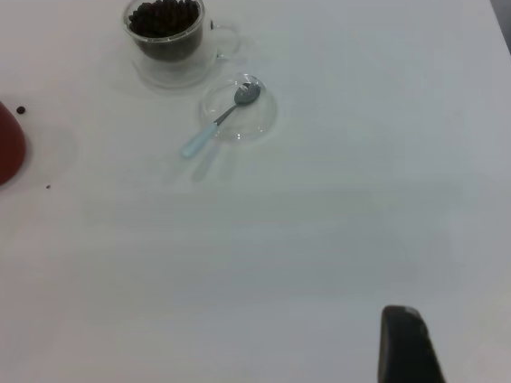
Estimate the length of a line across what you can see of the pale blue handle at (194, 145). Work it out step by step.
Actual span ≈ 5.1 cm
Endpoints: (182, 157), (217, 125)
Apparent span = √((217 − 182)² + (157 − 125)²) = 47 px
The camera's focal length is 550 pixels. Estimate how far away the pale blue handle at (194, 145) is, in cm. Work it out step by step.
Distance = focal length × actual span / apparent span = 550 × 5.1 / 47 = 59.7 cm
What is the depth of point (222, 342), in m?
0.467
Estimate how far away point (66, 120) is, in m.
0.601
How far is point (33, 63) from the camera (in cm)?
64.7
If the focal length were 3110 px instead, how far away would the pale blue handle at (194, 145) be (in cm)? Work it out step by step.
Distance = focal length × actual span / apparent span = 3110 × 5.1 / 47 = 337.5 cm
